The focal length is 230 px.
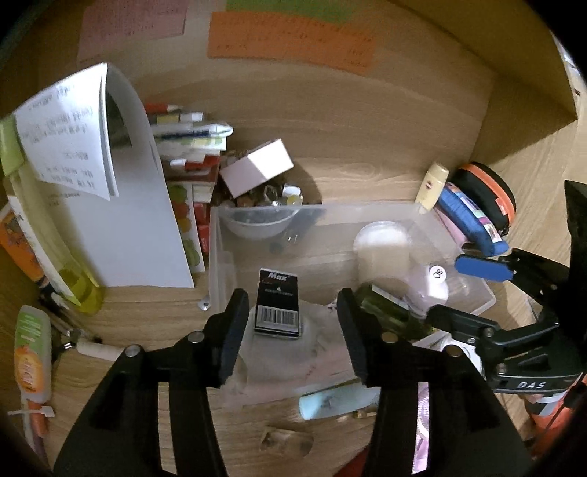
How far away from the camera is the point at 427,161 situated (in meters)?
0.362

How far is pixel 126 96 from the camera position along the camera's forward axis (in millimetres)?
75

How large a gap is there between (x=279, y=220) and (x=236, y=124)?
13.6cm

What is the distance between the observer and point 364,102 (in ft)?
0.865

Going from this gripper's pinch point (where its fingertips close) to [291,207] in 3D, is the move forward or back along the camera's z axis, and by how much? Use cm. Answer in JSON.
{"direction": "forward", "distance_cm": 8.6}

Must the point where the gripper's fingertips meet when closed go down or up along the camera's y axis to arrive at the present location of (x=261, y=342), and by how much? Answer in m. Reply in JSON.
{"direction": "down", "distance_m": 0.023}

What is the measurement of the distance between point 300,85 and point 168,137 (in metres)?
0.172

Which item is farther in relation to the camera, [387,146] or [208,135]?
[387,146]

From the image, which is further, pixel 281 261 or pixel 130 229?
pixel 281 261

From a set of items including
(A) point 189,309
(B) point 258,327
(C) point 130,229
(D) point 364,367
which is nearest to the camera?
(D) point 364,367

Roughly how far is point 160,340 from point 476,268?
0.299 meters

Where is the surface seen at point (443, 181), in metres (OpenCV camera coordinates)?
(0.266, -0.100, 0.328)

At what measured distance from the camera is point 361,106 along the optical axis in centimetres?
26.8

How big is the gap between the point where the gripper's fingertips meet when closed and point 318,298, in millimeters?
108

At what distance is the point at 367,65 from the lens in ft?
0.735

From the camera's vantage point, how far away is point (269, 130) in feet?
0.869

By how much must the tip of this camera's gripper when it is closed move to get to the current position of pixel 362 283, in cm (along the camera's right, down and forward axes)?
(6.7, 0.9, 7.7)

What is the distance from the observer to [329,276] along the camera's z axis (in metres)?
0.256

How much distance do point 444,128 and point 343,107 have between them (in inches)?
8.74

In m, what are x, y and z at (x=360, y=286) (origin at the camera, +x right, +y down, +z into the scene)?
(0.064, 0.046, 0.205)

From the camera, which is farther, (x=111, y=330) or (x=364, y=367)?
(x=111, y=330)

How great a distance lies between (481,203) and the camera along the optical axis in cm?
30.7

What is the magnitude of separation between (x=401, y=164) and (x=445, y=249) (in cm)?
19.2

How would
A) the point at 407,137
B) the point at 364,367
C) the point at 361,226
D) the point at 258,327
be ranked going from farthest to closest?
the point at 407,137
the point at 361,226
the point at 258,327
the point at 364,367

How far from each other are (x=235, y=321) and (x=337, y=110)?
0.938 feet

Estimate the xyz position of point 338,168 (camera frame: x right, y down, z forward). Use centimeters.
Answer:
(7.0, -10.7, 33.2)

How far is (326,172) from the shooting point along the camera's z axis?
1.082ft
